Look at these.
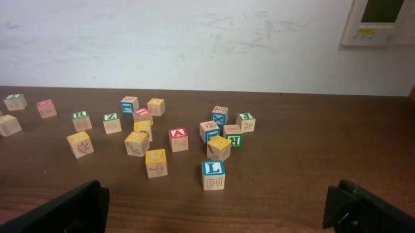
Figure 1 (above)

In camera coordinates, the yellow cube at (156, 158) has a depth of 13 inches.
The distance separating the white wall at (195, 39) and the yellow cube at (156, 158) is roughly 14 inches.
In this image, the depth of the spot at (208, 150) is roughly 14 inches.
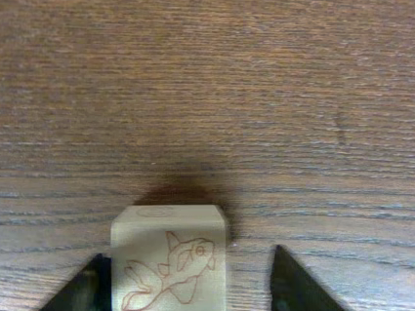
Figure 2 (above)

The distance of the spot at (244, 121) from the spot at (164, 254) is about 2 inches.
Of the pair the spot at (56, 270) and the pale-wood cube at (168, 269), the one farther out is the spot at (56, 270).
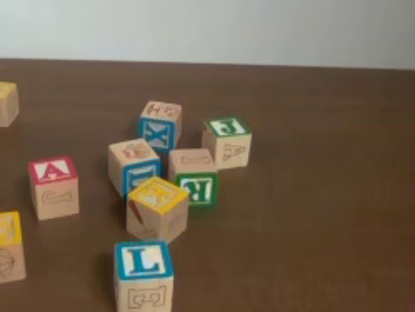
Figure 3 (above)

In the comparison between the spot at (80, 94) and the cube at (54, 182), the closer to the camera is the cube at (54, 182).
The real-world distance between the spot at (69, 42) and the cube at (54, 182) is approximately 11 inches.
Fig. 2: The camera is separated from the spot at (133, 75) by 4 inches.
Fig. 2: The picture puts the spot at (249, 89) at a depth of 5 inches.
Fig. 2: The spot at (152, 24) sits 4 inches from the camera.
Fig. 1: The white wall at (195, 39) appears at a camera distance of 22 inches.
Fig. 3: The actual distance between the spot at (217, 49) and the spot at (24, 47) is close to 9 inches.
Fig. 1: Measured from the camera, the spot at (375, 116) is 20 inches away.
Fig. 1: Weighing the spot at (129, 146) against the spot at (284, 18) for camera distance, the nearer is the spot at (129, 146).
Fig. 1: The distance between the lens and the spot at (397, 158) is 15 inches.
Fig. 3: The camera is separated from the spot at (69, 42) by 24 inches.
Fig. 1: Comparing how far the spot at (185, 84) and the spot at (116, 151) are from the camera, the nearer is the spot at (116, 151).
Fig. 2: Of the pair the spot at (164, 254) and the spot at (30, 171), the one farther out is the spot at (30, 171).
